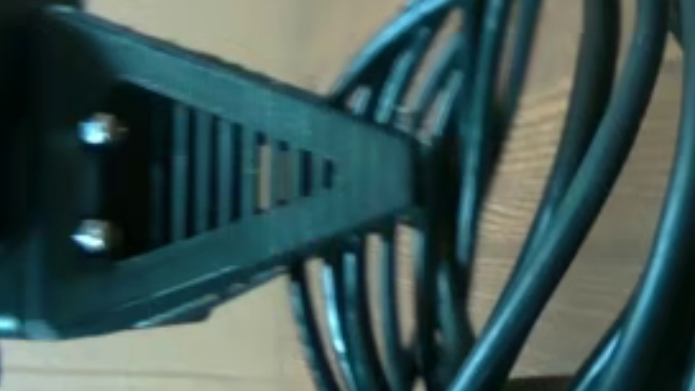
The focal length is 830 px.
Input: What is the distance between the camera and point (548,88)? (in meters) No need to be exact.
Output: 0.39 m
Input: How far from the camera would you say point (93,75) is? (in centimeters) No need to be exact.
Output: 17 cm
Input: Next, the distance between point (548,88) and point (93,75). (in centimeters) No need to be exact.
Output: 26 cm
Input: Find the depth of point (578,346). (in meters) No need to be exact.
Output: 0.34 m
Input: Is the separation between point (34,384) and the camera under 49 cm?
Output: no
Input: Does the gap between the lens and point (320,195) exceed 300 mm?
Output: no
